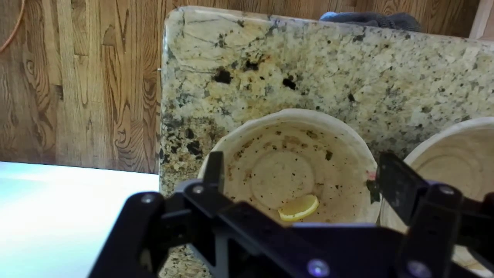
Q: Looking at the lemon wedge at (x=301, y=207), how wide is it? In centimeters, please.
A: 2.5
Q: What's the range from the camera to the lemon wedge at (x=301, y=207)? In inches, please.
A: 14.3
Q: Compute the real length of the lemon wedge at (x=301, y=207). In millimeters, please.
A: 52
